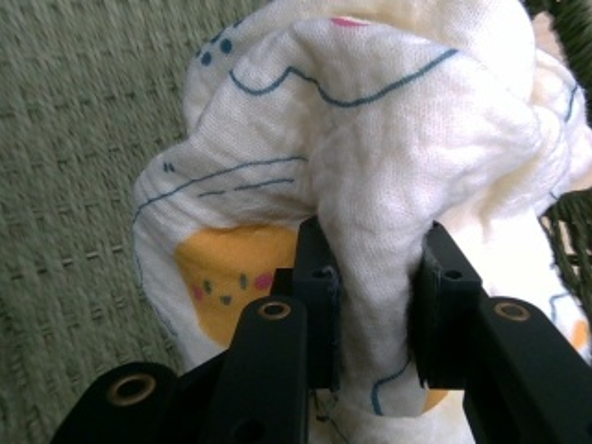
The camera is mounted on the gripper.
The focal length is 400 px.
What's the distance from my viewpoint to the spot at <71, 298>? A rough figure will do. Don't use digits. Eight inches
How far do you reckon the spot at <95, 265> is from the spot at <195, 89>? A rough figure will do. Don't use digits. Five inches
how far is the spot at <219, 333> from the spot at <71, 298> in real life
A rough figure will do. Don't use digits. Five inches
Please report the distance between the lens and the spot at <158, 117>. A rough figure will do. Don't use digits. Nine inches
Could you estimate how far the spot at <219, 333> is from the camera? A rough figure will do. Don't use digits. Five inches
